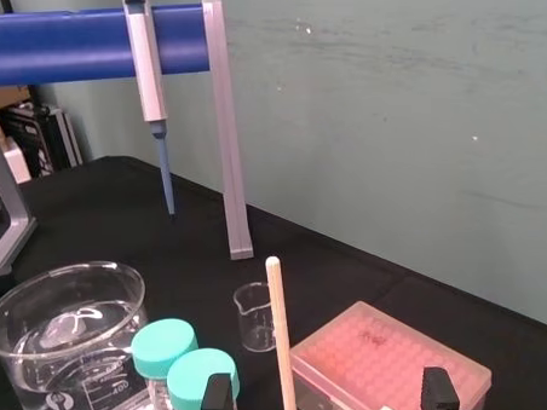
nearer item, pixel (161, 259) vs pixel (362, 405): pixel (362, 405)
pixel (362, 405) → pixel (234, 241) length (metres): 0.287
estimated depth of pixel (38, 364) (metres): 0.266
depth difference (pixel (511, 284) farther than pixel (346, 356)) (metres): 0.398
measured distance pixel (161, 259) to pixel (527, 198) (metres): 0.510
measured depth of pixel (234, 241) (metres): 0.546
